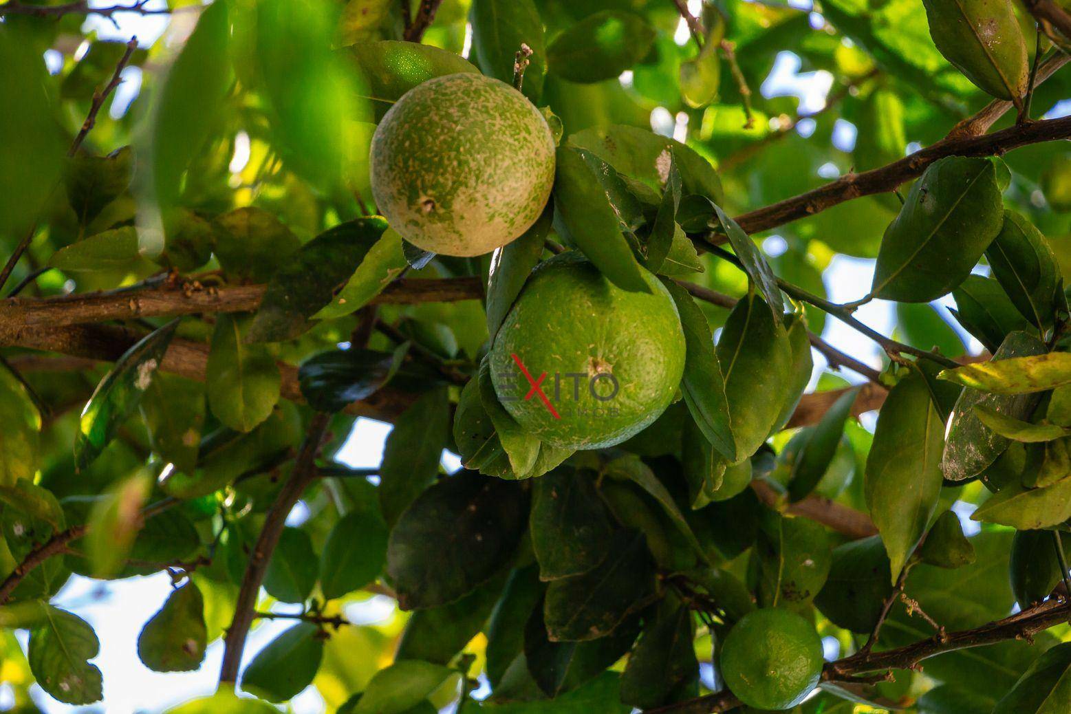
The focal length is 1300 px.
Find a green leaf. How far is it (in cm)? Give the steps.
Pixel: (905, 468)
Edge pixels: (894, 579), (913, 369)
Apparent size = √((913 − 894)² + (579 − 369)²) = 211 px
Real size ≈ 8.6 cm
Distance = focal length × real size ÷ apparent size = 1300 × 8.6 ÷ 211 = 53.0 cm
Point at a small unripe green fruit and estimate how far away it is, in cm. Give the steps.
Pixel: (461, 165)
Edge pixels: (376, 203), (545, 124)
Apparent size = √((545 − 376)² + (203 − 124)²) = 187 px
Real size ≈ 5.8 cm
Distance = focal length × real size ÷ apparent size = 1300 × 5.8 ÷ 187 = 40.3 cm
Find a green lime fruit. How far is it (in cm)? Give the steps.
Pixel: (587, 355)
Edge pixels: (490, 373), (684, 338)
Apparent size = √((684 − 490)² + (373 − 338)²) = 197 px
Real size ≈ 6.5 cm
Distance = focal length × real size ÷ apparent size = 1300 × 6.5 ÷ 197 = 42.9 cm
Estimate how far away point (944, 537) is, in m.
0.56
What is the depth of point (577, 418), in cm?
42.8
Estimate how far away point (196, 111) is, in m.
0.29
